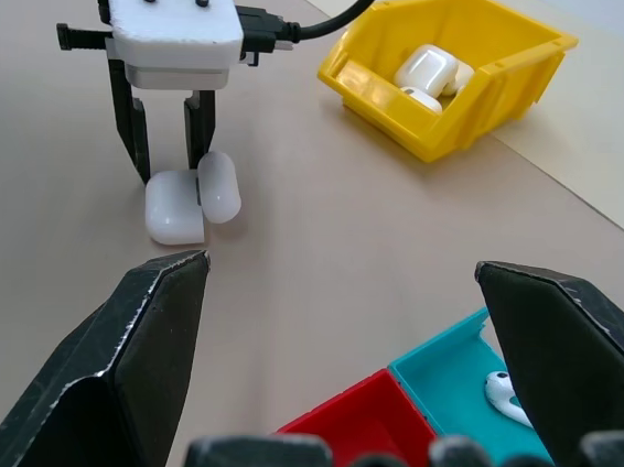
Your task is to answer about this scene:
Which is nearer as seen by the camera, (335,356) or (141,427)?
(141,427)

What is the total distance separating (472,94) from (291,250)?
0.158 metres

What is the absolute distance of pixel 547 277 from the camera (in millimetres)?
77

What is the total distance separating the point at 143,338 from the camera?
63mm

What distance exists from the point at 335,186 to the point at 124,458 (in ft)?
0.815

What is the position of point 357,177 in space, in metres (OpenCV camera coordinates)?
(0.032, -0.039, 0.308)

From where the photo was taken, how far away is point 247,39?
196 millimetres

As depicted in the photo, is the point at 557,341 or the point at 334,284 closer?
the point at 557,341

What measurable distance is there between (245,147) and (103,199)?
0.338ft

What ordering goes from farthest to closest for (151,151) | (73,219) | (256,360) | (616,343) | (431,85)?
1. (431,85)
2. (151,151)
3. (73,219)
4. (256,360)
5. (616,343)

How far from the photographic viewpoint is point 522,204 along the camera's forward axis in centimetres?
31.6

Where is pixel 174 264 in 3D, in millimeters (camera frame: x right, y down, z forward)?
(-26, 6, 82)

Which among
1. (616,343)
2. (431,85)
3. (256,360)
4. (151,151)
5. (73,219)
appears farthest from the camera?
(431,85)

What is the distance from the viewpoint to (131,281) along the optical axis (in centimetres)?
7.3

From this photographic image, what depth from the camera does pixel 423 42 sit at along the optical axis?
400mm

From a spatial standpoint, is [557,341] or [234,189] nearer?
[557,341]

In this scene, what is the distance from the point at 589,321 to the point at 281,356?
16.0 centimetres

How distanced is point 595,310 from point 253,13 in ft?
0.635

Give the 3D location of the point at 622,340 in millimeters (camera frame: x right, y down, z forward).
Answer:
(45, 16, 62)

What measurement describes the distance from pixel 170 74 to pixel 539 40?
13.14 inches

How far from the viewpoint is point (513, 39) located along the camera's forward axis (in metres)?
0.384

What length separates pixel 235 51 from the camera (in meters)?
0.174

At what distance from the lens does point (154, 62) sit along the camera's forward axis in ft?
0.551
